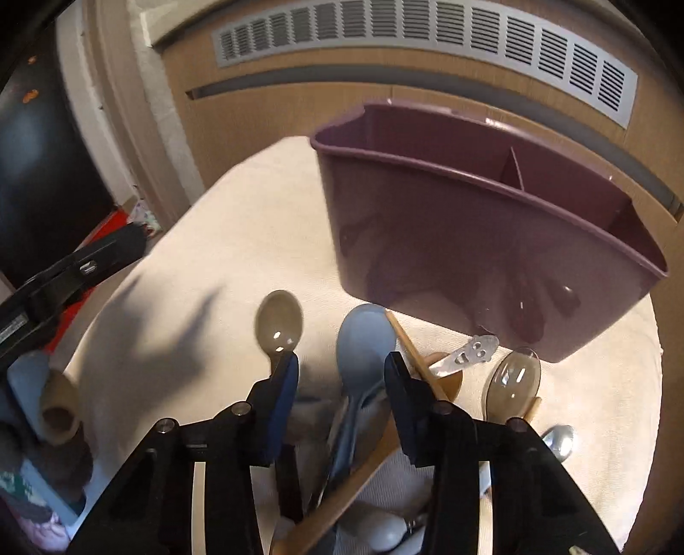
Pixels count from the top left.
The metal handle near x=475, y=350 sits 14.3 cm from the camera.
The light blue spoon near x=364, y=342 lies at roughly 14.9 cm from the camera.
The distance from the camera to the wooden stick near x=411, y=350 is 14.3 cm.
